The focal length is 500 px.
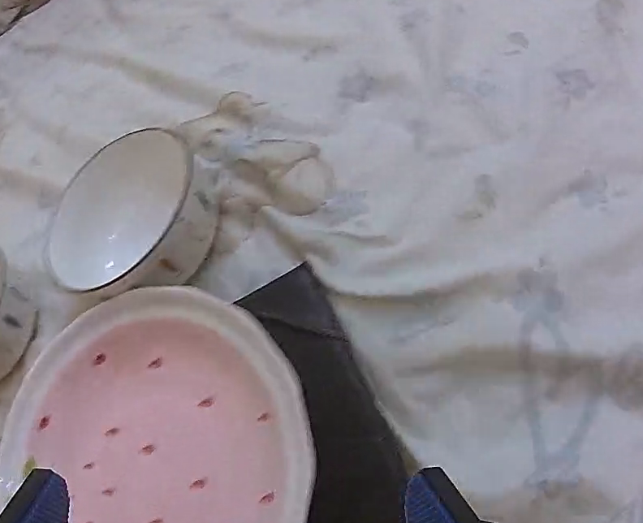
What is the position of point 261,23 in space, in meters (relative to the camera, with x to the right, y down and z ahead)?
(-0.041, -0.197, 0.377)

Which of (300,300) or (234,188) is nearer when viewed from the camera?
(300,300)

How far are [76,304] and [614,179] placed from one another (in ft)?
1.11

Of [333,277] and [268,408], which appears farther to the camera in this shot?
[333,277]

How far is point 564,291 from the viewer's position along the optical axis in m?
0.19

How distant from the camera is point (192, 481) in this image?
0.22 meters

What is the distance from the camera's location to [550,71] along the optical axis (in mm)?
262

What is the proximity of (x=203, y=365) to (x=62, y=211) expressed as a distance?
152 mm

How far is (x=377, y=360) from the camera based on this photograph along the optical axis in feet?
0.75

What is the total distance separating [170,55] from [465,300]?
335mm

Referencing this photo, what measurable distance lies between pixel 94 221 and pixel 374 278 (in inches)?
7.10

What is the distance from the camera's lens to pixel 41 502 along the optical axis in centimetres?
7.9

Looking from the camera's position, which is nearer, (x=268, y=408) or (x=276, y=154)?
(x=268, y=408)

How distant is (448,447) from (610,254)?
10.9 cm

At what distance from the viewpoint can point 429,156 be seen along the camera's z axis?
0.26 meters

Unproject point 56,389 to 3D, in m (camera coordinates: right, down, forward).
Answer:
(-0.156, 0.073, 0.259)

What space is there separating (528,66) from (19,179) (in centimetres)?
43.8

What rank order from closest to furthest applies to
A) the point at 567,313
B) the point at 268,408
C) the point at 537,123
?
the point at 567,313
the point at 268,408
the point at 537,123

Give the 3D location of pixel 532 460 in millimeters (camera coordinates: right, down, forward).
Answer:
(87, 74, 174)

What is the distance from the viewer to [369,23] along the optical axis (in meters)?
0.34

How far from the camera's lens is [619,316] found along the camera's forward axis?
17.8 centimetres

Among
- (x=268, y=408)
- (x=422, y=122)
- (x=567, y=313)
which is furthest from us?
(x=422, y=122)

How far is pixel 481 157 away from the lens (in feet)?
0.82
